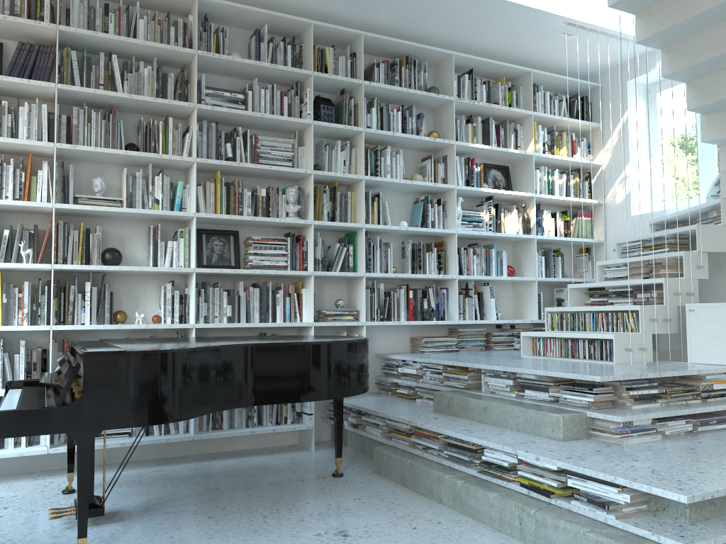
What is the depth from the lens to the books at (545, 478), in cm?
275.7
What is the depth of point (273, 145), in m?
4.638
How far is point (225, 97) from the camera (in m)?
4.484
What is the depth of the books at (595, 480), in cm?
248.7
